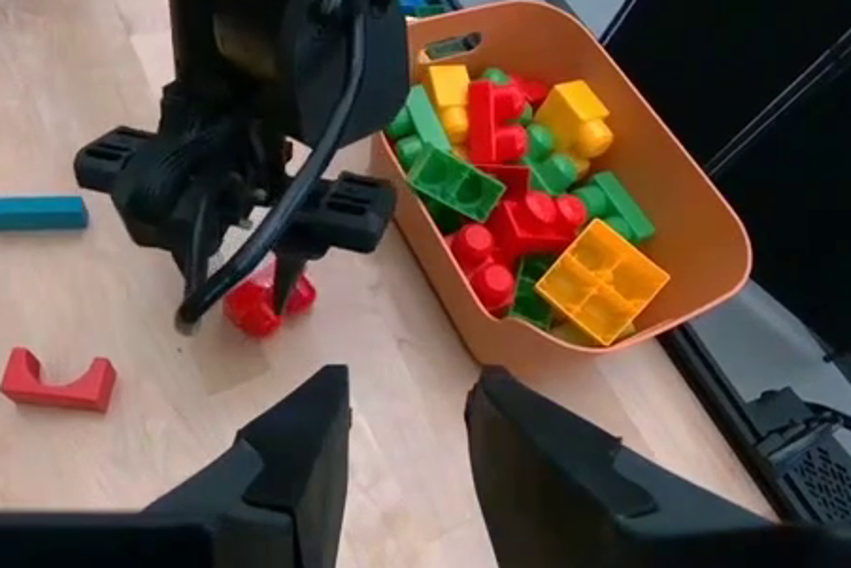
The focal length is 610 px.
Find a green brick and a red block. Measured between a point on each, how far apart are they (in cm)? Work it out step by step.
Green brick: at (606, 199), depth ≈ 48.0 cm
Red block: at (497, 142), depth ≈ 46.5 cm
Gap in the image plane ≈ 9.9 cm
Depth gap = 48.0 − 46.5 = 1.5 cm
Straight-line distance = √(gap in the image plane² + depth gap²) = √(9.9² + 1.5²) = 10.0 cm
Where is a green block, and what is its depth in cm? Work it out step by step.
Pixel: (448, 182)
Edges: (415, 164), (495, 204)
Size in pixels = √((495 − 415)² + (204 − 164)²) = 89 px
Real size ≈ 6.4 cm
Distance from the camera = focal length × real size / size in pixels = 610 × 6.4 / 89 = 43.9 cm
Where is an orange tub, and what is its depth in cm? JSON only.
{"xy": [538, 44], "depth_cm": 50.4}
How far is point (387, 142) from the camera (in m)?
0.485
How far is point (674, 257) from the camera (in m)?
0.448
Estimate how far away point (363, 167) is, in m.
0.533
